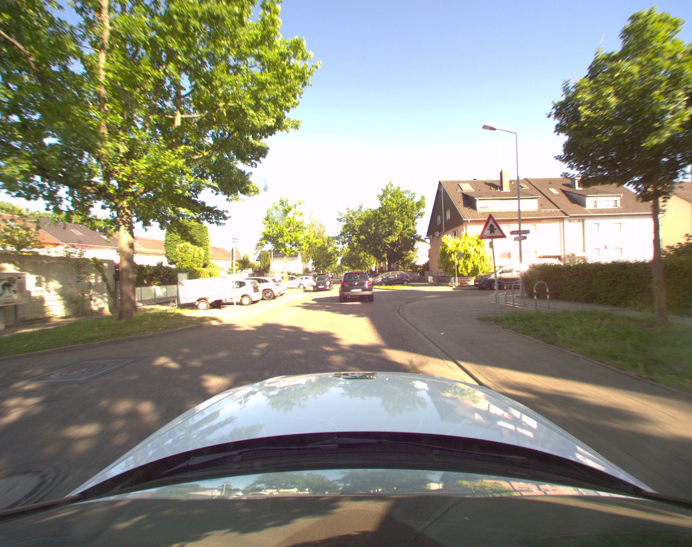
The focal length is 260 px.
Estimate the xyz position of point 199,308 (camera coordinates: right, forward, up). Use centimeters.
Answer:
(-688, 1253, -164)

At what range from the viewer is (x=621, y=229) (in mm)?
27854

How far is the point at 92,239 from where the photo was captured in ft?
101

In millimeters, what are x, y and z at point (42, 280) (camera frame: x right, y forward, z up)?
(-11453, 10175, -251)

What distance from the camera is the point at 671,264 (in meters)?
6.88

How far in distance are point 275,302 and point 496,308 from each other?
40.6ft

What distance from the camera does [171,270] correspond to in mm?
16638

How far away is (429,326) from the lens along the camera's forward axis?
7166 millimetres

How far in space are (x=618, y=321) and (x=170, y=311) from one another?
567 inches

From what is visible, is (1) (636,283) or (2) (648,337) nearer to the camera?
(2) (648,337)

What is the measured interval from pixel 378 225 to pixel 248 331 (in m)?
29.1

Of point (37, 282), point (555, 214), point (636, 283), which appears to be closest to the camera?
point (636, 283)

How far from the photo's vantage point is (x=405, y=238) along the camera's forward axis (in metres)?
39.3

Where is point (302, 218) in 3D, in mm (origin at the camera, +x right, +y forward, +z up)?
(-4873, 29742, 6160)

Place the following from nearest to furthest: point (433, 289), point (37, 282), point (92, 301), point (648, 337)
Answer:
point (648, 337) < point (37, 282) < point (92, 301) < point (433, 289)

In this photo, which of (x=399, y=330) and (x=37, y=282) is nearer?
(x=399, y=330)

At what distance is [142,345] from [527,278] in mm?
15626

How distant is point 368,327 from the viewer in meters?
7.43

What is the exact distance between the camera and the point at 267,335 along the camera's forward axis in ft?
22.4

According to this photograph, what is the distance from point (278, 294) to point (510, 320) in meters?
14.5

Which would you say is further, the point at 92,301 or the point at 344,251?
the point at 344,251

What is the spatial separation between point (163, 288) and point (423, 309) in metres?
15.1

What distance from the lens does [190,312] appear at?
11.3 metres
